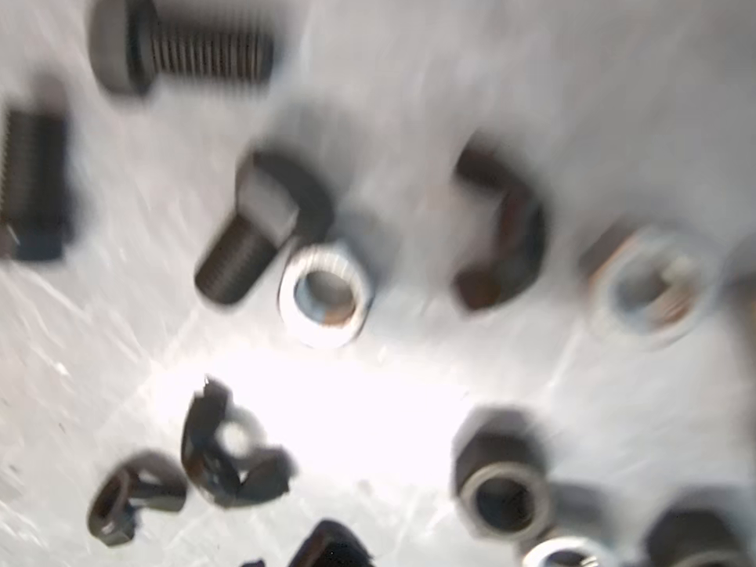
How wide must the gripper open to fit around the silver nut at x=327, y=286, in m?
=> 0.025 metres
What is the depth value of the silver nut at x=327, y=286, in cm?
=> 13.8 centimetres
